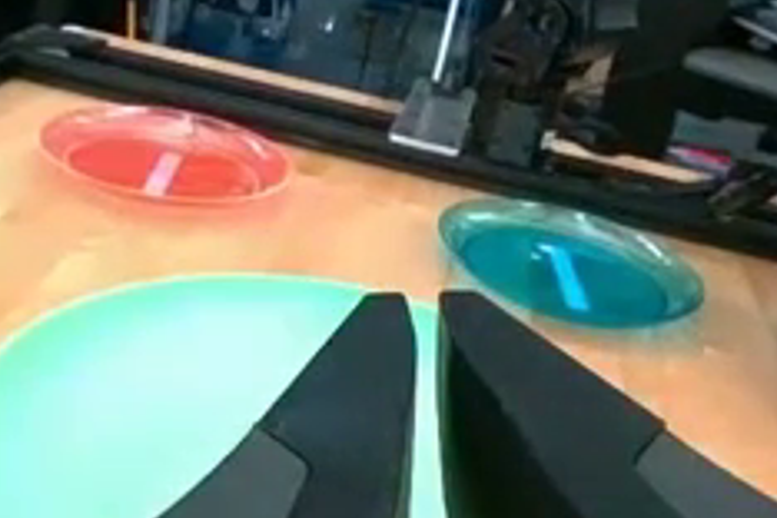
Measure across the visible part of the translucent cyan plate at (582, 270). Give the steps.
Actual size: about 15.2 cm
Opposite edges: (438, 227), (699, 305)
Size in pixels = sqrt((699 - 438)^2 + (305 - 227)^2) = 272 px
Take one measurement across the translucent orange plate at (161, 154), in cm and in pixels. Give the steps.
Actual size: about 15.5 cm
Opposite edges: (40, 138), (290, 174)
Size in pixels = sqrt((290 - 40)^2 + (174 - 138)^2) = 253 px
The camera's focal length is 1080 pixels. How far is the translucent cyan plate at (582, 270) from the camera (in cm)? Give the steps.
Distance = focal length * actual size / size in pixels = 1080 * 15.2 / 272 = 60.4 cm
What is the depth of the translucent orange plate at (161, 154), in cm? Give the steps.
Distance = focal length * actual size / size in pixels = 1080 * 15.5 / 253 = 66.2 cm
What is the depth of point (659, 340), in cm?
56.1
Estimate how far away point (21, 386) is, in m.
0.354
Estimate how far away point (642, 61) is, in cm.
108.2
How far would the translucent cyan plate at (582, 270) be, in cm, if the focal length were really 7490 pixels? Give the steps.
Distance = focal length * actual size / size in pixels = 7490 * 15.2 / 272 = 418.6 cm
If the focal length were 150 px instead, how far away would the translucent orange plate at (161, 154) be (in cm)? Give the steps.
Distance = focal length * actual size / size in pixels = 150 * 15.5 / 253 = 9.2 cm
